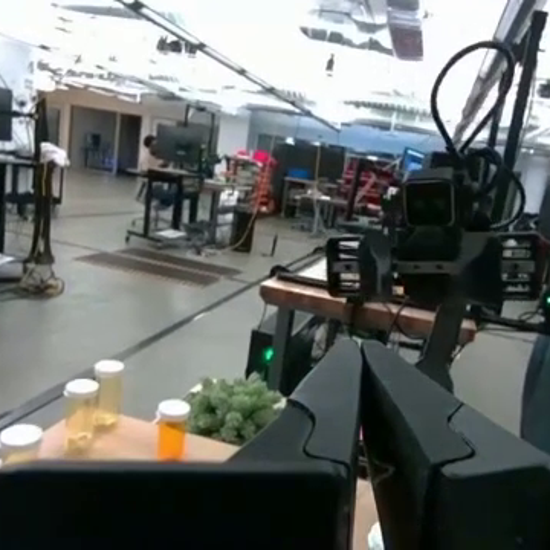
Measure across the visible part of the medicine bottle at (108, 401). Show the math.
True size ≈ 6.7 cm
Edge pixels: (108, 361), (108, 428)
Size in the image = 428 - 361 = 67 px
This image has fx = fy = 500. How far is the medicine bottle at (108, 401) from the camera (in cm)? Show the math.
Distance from the camera = focal length × true size / size in the image = 500 × 6.7 / 67 = 50.0 cm
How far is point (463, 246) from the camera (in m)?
0.42
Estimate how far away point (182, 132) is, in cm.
540.0
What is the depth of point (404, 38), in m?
4.59
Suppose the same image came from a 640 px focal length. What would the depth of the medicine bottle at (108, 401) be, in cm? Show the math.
Distance from the camera = focal length × true size / size in the image = 640 × 6.7 / 67 = 64.0 cm
